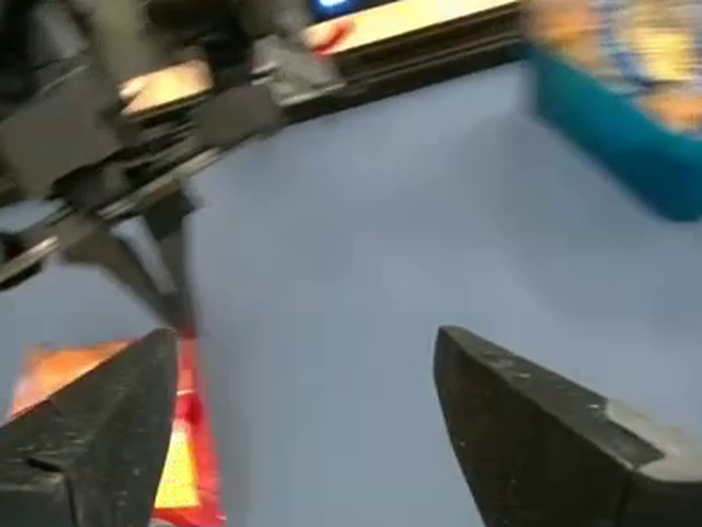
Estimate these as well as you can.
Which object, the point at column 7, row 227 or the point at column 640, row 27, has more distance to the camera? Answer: The point at column 7, row 227
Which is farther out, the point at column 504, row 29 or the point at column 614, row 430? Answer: The point at column 504, row 29
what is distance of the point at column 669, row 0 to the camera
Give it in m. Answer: 0.375 m
